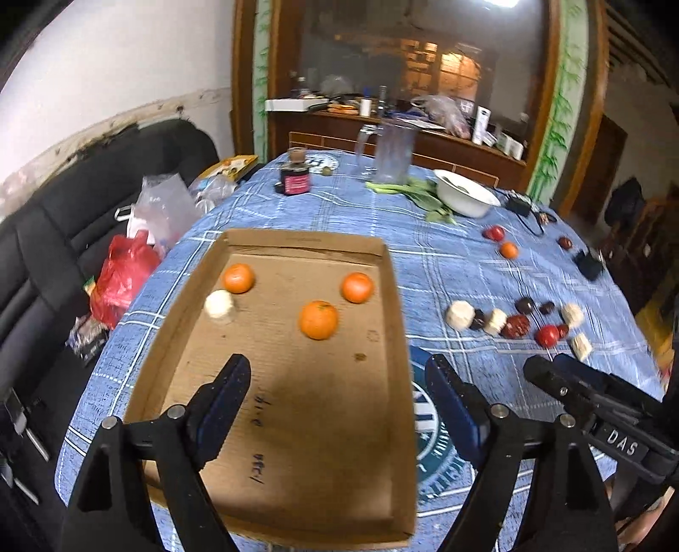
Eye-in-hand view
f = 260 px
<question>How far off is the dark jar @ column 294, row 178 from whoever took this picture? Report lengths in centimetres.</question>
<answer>Its depth is about 44.2 cm.</answer>
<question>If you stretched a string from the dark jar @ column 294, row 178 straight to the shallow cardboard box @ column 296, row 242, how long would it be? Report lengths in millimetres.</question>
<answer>I get 193 mm.</answer>
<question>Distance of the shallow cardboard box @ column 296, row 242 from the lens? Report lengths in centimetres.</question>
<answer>Close to 31.3 cm.</answer>
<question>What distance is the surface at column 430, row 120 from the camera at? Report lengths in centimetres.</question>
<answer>The depth is 92.5 cm.</answer>
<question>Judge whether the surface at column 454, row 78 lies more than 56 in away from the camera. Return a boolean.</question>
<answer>false</answer>
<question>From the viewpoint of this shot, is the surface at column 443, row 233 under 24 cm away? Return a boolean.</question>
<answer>false</answer>
